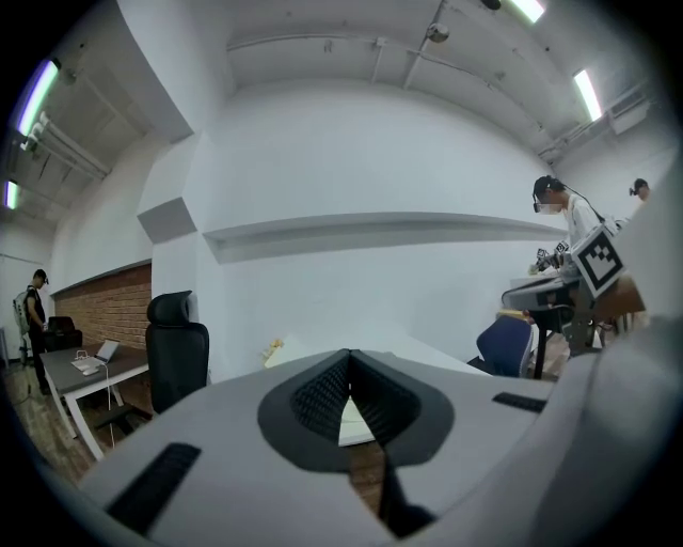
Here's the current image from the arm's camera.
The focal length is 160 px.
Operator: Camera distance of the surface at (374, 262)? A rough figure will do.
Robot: It's 94cm away.
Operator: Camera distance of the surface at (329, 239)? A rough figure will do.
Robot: It's 92cm away.
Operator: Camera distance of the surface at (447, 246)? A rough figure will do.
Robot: It's 101cm away.
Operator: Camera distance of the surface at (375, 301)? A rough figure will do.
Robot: It's 91cm away.
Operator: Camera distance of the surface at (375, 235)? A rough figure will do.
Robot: It's 96cm away.
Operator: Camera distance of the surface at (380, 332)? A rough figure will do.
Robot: It's 90cm away.
